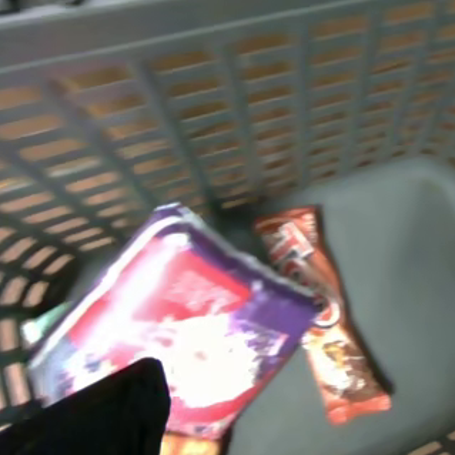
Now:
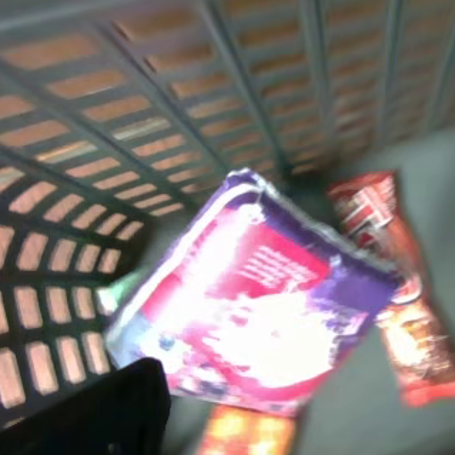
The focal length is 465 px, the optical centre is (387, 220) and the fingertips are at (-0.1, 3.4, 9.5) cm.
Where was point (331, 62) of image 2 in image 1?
[251, 109]
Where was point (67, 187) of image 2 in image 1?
out of view
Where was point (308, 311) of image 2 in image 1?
[231, 332]
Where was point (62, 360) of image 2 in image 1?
out of view
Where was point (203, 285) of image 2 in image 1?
[130, 309]
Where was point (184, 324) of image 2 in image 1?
[111, 345]
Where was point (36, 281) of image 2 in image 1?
out of view
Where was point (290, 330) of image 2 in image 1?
[214, 350]
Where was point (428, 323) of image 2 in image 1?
[344, 345]
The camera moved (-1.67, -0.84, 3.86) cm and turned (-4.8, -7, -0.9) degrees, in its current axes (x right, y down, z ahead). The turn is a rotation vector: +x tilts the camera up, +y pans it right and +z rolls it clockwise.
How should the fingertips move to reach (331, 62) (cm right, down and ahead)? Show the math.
Match in image 1: (251, 109)
Lens distortion: small
Without the rotation = (251, 109) rotated by (4.8, 7, 0.9) degrees = (310, 69)
Parallax in x = 310 - 331 = -21 px
Pixels from centre = 310 - 387 = -77 px
Depth = (focal length × move right - pixels from centre × move ahead) / parallax = (465 × (-1.67) - (-77) × 3.86) / (-21) = (-776.55 - (-297.22)) / (-21) = -479.33 / (-21) = 22.8 cm
Right of the camera = (x - centre x) × depth / focal length = (331 - 387) × 22.8 / 465 = -2.7 cm
Down from the camera = (y - centre y) × depth / focal length = (62 - 220) × 22.8 / 465 = -7.7 cm
From the fingertips = (right, down, depth) - fingertips = (-2.7, -7.7, 22.8) - (-0.1, 3.4, 9.5) = (-2.6, -11.1, 13.3) cm
Between the fingers? no
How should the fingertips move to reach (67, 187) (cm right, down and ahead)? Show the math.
Match in image 1: out of view, so can't triangulate
Depth by eye ≈ 24.5 cm
Right of the camera ≈ -17.1 cm
Down from the camera ≈ -1.7 cm
From the fingertips = (right, down, depth) - fingertips = (-17.1, -1.7, 24.5) - (-0.1, 3.4, 9.5) = (-17.0, -5.1, 15.0) cm
Between the fingers? no
